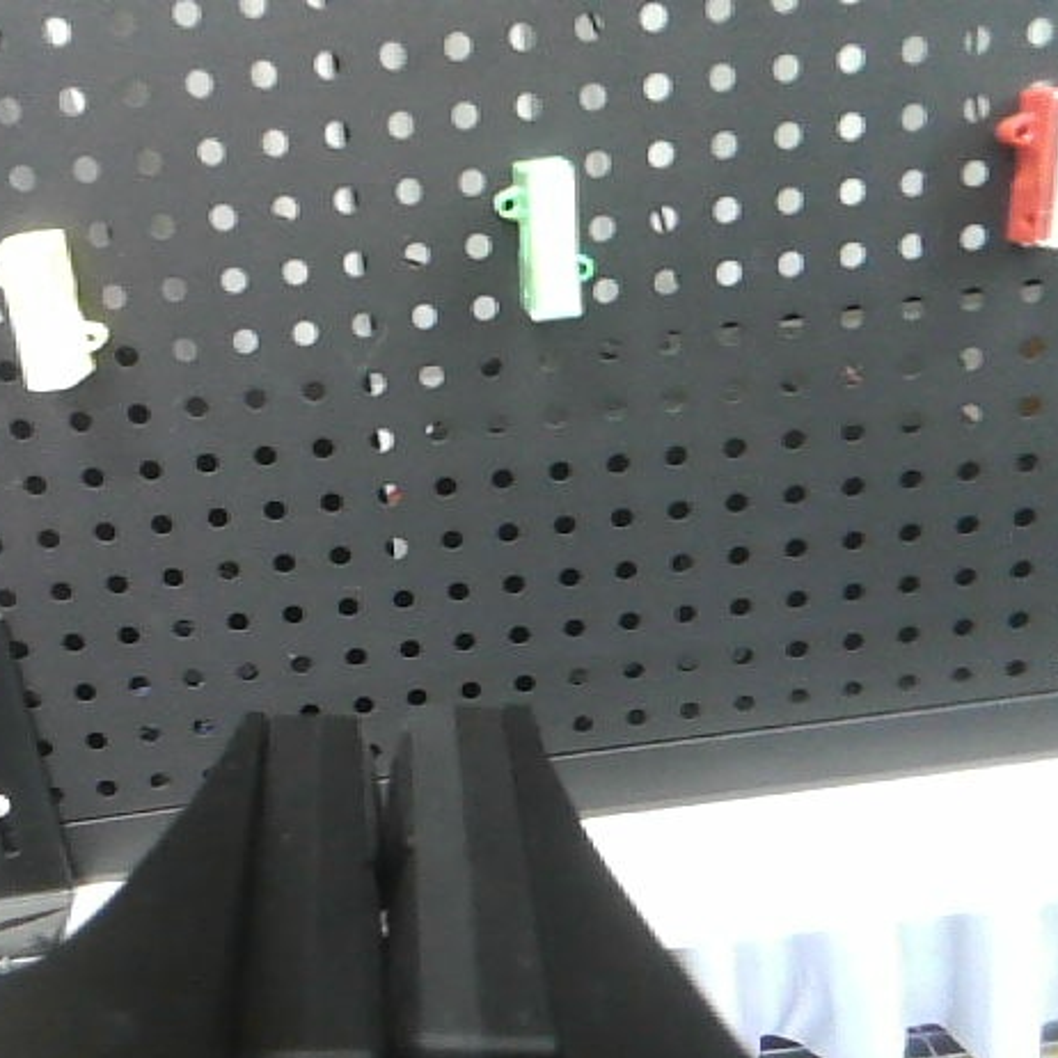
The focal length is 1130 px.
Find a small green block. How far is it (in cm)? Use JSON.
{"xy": [546, 230], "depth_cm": 27.3}
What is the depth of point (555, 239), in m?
0.273
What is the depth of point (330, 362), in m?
0.298
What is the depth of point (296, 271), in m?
0.292
